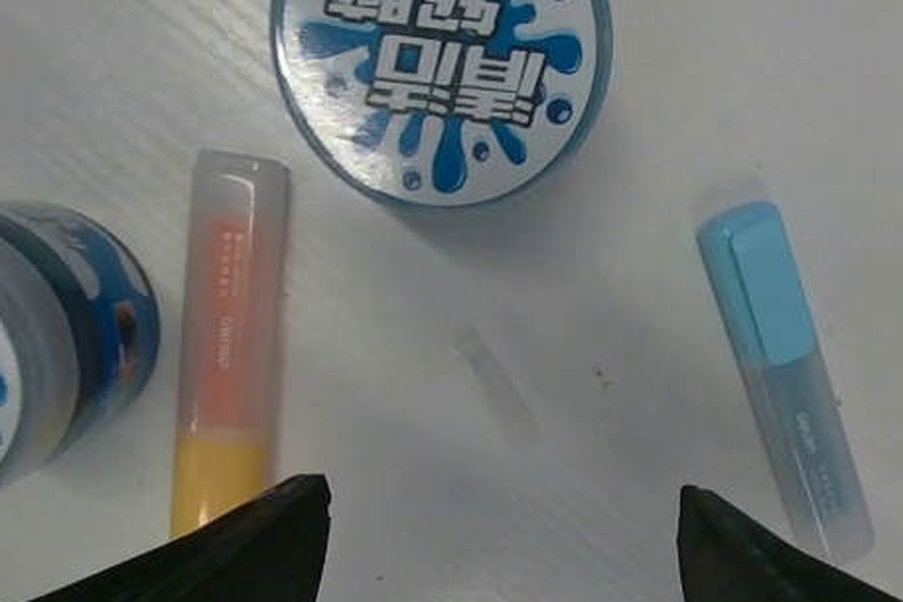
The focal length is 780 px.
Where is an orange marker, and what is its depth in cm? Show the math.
Location: (223, 447)
Edge pixels: (184, 343), (274, 349)
Apparent size = sqrt((274 - 184)^2 + (349 - 343)^2) = 90 px
Actual size: about 2.3 cm
Distance from the camera = focal length * actual size / apparent size = 780 * 2.3 / 90 = 19.9 cm
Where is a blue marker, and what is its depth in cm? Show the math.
Location: (746, 247)
Edge pixels: (752, 397), (827, 373)
Apparent size = sqrt((827 - 752)^2 + (397 - 373)^2) = 79 px
Actual size: about 2.3 cm
Distance from the camera = focal length * actual size / apparent size = 780 * 2.3 / 79 = 22.7 cm
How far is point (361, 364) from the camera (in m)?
0.225
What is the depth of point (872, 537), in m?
0.251
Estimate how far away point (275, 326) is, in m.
0.219
